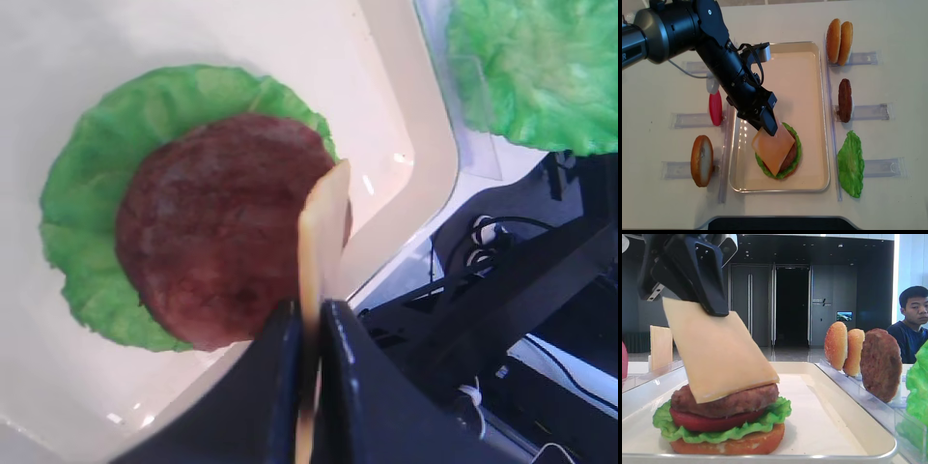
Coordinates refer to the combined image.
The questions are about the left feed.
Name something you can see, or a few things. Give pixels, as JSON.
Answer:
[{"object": "slice", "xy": [319, 242]}]

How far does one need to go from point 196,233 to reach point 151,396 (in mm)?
108

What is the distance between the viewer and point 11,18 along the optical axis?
151mm

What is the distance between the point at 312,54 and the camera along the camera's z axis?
0.213m

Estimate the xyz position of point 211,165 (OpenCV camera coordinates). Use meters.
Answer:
(-0.032, -0.015, 0.157)

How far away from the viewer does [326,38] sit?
0.702ft

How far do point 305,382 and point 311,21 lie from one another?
15.7 centimetres

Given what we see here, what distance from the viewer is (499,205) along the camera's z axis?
132.1 cm

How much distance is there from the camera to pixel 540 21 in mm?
228

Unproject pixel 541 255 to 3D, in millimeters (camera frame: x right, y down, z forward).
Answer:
(216, 42, 443)

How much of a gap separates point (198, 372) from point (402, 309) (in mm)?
321

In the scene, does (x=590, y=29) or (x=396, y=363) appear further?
(x=396, y=363)

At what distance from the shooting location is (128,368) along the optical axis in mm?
213

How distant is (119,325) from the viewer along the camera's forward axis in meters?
0.181

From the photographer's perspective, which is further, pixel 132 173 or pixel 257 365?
pixel 132 173

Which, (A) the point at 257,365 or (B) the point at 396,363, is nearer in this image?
(A) the point at 257,365

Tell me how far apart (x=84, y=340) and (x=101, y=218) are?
65 millimetres

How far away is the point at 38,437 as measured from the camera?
7.81 inches
